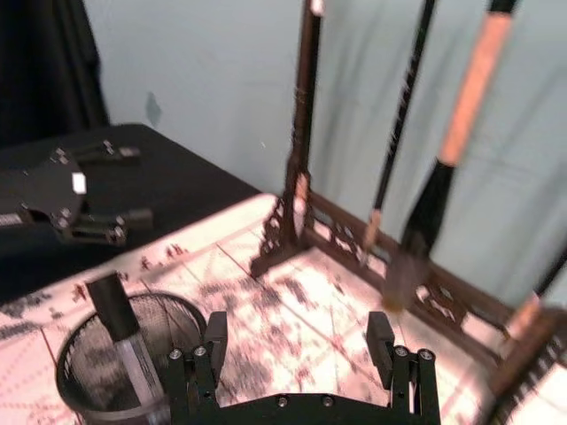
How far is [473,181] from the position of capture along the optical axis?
1.103ft

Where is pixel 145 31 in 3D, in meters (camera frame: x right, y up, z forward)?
(-0.249, 0.334, 0.637)

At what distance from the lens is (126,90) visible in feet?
2.553

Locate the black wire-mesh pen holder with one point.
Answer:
[92, 390]

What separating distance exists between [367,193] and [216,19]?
332 millimetres

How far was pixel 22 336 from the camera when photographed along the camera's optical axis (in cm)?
31.9

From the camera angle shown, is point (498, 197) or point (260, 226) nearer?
point (498, 197)

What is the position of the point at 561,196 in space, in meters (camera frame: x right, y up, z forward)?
(0.237, 0.014, 0.293)

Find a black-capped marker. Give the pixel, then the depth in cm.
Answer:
(117,320), 22.1 cm

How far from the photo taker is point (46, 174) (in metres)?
0.299

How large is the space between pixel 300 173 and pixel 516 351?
0.214 metres

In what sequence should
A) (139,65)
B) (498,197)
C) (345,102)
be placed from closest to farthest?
(498,197)
(345,102)
(139,65)

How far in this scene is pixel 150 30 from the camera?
626 millimetres

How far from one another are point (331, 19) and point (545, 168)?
25.5 cm

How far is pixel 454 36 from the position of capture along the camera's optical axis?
303 millimetres

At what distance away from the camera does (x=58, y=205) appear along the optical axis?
0.285m

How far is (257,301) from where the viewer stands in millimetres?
371

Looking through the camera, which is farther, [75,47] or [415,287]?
[75,47]

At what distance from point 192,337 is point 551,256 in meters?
0.320
